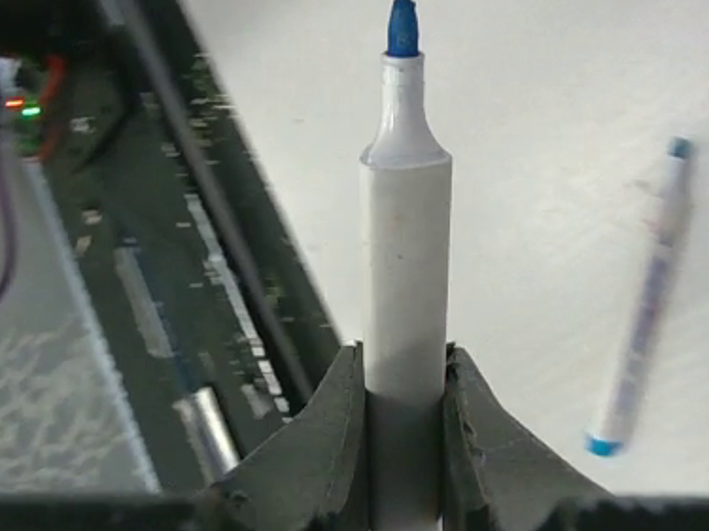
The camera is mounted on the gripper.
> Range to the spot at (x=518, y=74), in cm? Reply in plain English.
It's about 27.2 centimetres away.
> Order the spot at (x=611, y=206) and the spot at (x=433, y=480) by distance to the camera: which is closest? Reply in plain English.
The spot at (x=433, y=480), it seems.
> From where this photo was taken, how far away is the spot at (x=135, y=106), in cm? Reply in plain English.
Roughly 42.2 centimetres from the viewpoint.
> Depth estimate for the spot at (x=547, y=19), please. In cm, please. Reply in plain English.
About 26.4 centimetres from the camera.
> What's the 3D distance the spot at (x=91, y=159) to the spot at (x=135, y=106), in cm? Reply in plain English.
roughly 4.8 centimetres
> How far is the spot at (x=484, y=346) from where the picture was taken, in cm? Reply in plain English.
28.7 centimetres.
